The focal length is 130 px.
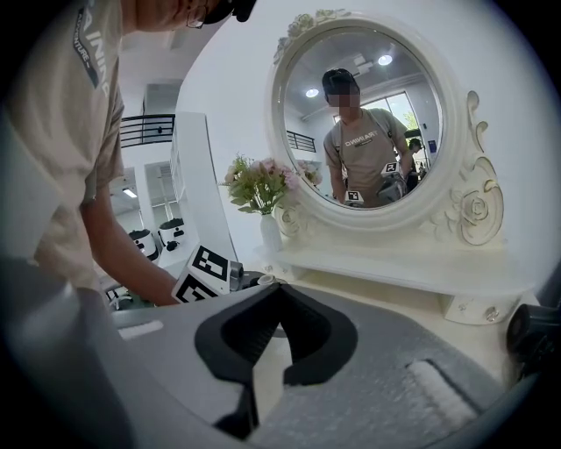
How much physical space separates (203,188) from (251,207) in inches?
29.08

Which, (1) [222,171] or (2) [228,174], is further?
(1) [222,171]

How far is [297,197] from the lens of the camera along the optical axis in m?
0.41

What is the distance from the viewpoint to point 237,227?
92.0cm

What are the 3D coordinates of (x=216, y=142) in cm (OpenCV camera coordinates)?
(-45.4, -56.7, 82.2)

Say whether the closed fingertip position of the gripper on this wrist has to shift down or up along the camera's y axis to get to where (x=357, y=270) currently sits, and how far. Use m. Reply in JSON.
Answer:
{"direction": "down", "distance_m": 0.048}

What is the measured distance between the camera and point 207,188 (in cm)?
93.9

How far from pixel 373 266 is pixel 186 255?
119.1 cm

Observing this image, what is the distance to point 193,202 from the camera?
872mm

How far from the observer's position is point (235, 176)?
0.39 meters

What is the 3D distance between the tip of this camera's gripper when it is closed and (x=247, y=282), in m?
0.14

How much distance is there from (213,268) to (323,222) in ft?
1.02

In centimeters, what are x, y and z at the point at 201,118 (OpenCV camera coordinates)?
(-66.0, -85.7, 84.9)

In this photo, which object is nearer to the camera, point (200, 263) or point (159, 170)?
point (200, 263)

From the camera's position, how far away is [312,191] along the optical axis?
1.298ft

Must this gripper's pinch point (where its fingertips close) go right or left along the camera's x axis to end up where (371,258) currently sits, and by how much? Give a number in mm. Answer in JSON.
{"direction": "right", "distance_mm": 224}

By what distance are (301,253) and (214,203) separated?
867 millimetres

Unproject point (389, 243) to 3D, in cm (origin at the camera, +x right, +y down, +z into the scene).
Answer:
(26.1, 5.3, 26.3)

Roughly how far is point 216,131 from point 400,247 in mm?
1162

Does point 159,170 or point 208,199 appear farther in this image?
point 159,170

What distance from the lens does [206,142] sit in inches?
35.71

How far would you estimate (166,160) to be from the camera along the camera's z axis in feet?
6.86

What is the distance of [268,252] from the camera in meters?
0.45

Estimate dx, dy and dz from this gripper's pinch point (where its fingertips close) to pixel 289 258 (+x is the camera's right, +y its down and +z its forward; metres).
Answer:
(0.035, 0.055, 0.274)

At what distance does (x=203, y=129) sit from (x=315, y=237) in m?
1.19

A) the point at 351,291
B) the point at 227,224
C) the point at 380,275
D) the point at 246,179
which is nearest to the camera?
the point at 380,275

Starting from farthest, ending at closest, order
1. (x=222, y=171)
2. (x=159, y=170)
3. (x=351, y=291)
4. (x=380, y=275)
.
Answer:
(x=159, y=170), (x=222, y=171), (x=351, y=291), (x=380, y=275)
